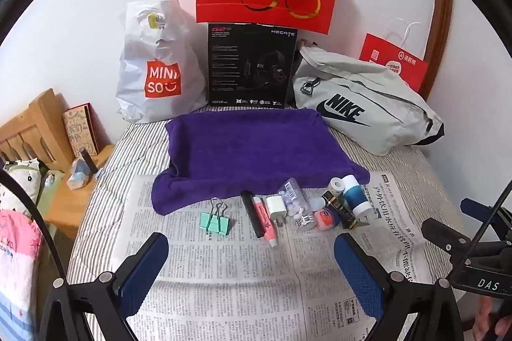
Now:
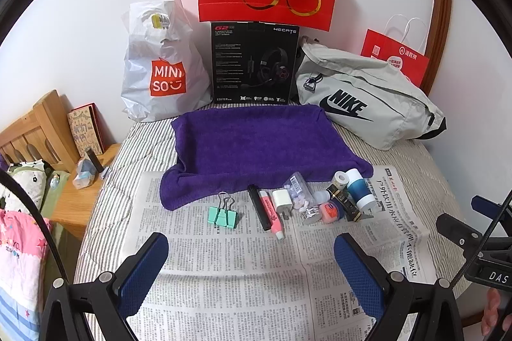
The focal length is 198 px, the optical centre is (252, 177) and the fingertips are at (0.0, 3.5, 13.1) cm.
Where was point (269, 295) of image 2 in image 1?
[261, 304]
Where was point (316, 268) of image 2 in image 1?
[310, 276]
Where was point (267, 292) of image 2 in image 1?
[259, 301]
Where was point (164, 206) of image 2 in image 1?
[156, 211]
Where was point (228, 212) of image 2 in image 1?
[220, 218]
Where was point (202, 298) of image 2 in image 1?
[192, 306]
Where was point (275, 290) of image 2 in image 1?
[267, 299]
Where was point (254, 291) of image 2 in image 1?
[245, 300]
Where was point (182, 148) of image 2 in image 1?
[176, 151]
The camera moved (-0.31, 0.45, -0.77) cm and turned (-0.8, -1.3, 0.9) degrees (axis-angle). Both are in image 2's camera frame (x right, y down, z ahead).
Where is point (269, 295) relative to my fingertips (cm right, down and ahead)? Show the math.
Match in image 1: (261, 304)
Lens distortion: too large to triangulate
Depth by eye ≈ 21.7 cm
Right of the camera ≈ 2.1 cm
Down from the camera ≈ 14.8 cm
Offset = (right, down, depth) − fingertips = (2.1, 14.8, 21.7) − (0.0, 3.5, 13.1) = (2.1, 11.3, 8.6) cm
Would closing now pinch that exact spot? no
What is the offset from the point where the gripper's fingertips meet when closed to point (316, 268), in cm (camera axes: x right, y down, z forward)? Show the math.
Match in image 1: (310, 276)
Lens distortion: too large to triangulate
Depth by eye ≈ 24.6 cm
Right of the camera ≈ 9.0 cm
Down from the camera ≈ 12.6 cm
Offset = (right, down, depth) − fingertips = (9.0, 12.6, 24.6) − (0.0, 3.5, 13.1) = (9.0, 9.1, 11.5) cm
Would closing now pinch that exact spot? no
